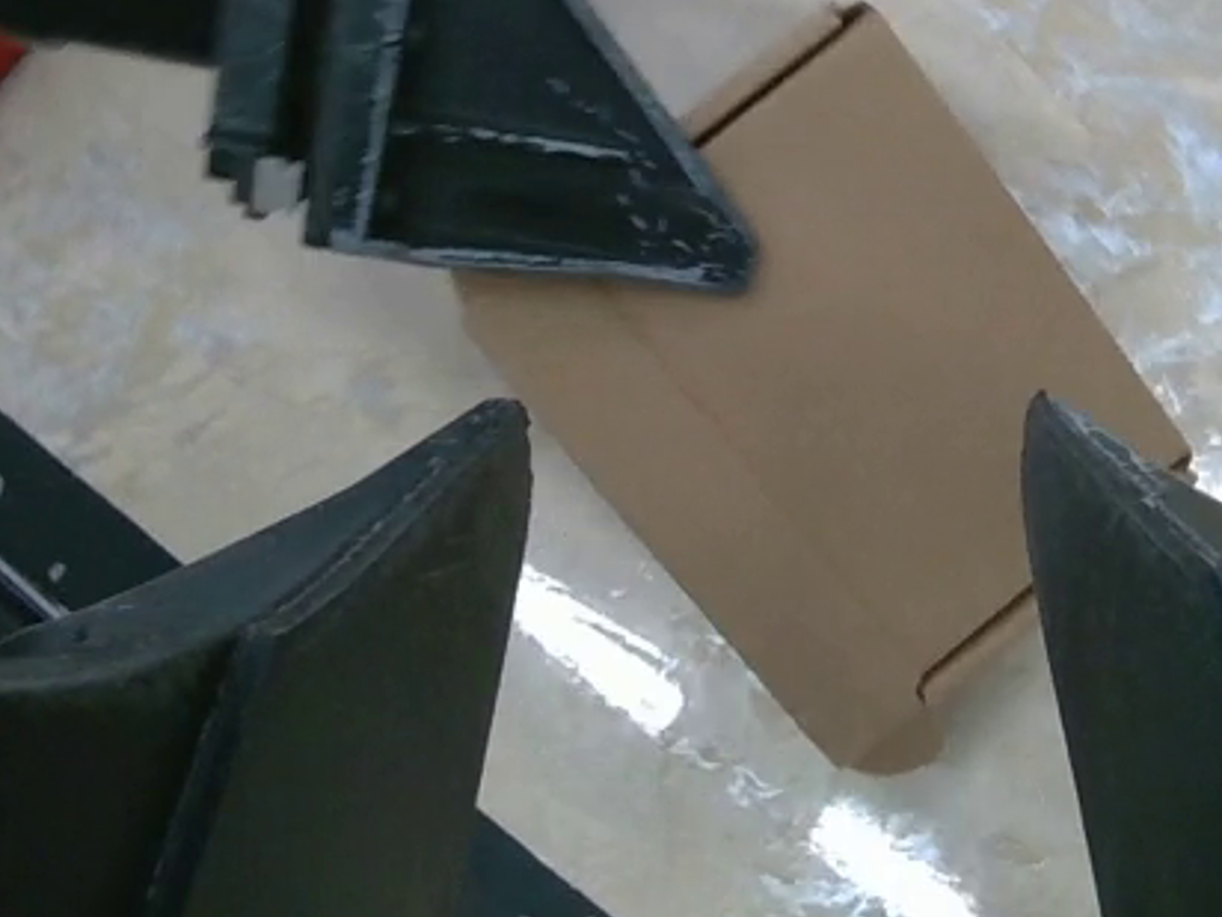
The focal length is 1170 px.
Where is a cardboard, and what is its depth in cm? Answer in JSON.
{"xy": [808, 437], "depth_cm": 24.9}
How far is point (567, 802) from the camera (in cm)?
29.3
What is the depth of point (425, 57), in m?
0.205
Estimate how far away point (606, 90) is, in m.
0.217
